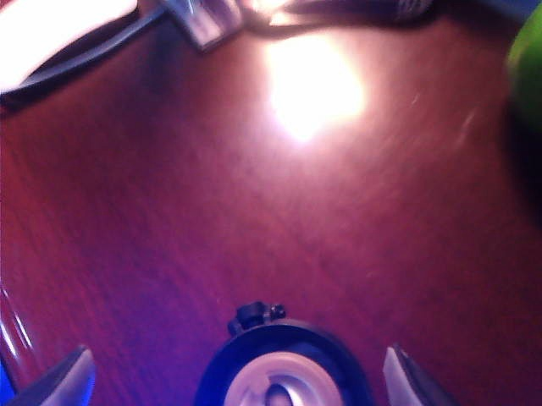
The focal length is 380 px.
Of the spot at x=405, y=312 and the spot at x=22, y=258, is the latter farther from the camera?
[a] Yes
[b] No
a
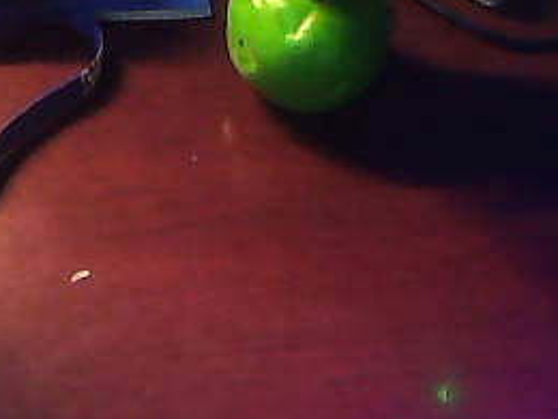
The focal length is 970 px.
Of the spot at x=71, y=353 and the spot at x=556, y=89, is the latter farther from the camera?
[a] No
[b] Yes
b
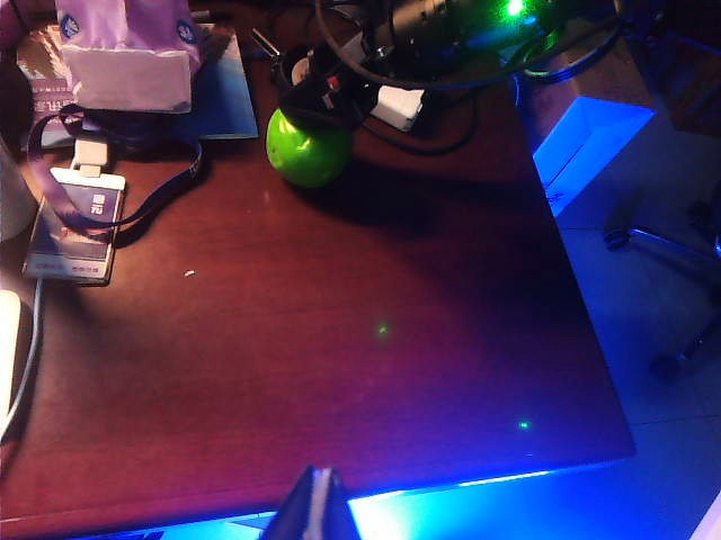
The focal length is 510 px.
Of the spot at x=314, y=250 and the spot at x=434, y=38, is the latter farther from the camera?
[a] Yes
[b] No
b
